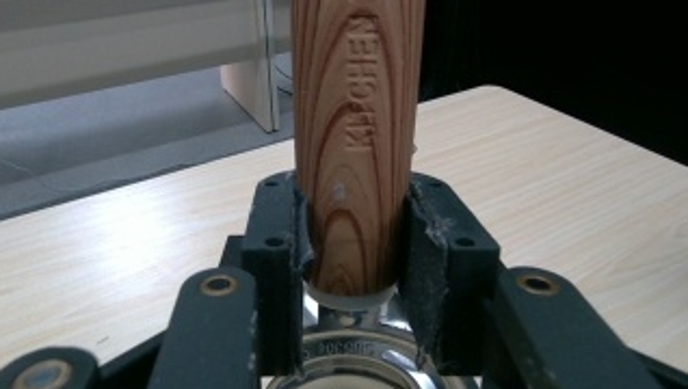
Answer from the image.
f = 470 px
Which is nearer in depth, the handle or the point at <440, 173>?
The handle

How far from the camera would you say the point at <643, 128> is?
112.7 centimeters

